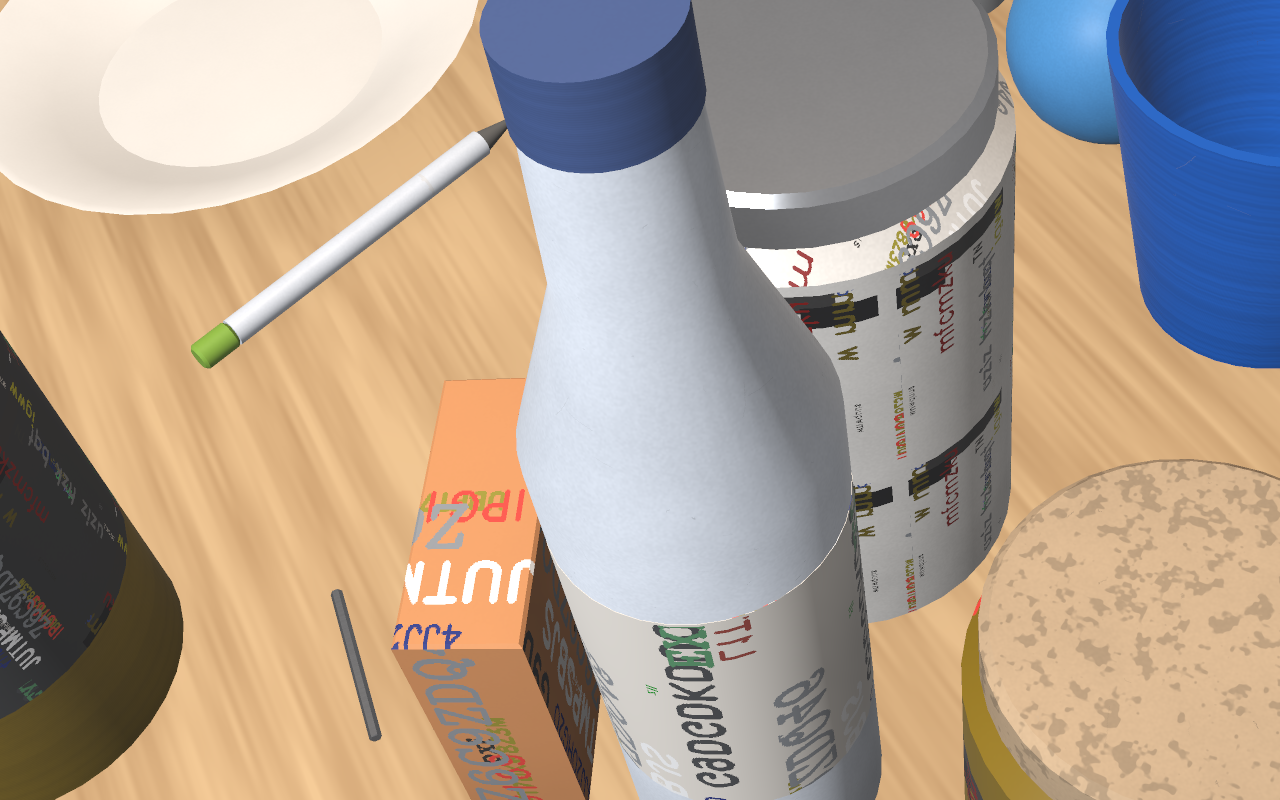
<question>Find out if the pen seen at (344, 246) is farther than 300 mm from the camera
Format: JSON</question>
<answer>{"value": true}</answer>
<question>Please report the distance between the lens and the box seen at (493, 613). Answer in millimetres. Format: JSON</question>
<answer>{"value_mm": 365}</answer>
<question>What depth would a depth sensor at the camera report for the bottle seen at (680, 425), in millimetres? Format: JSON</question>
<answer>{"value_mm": 280}</answer>
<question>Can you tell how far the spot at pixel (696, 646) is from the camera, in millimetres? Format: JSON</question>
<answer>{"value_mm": 317}</answer>
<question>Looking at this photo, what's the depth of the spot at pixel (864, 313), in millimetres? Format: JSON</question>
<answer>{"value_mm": 341}</answer>
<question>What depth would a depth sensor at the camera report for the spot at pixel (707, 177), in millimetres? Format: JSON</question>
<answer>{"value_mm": 257}</answer>
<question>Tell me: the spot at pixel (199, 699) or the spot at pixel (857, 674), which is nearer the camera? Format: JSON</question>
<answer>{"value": "spot at pixel (857, 674)"}</answer>
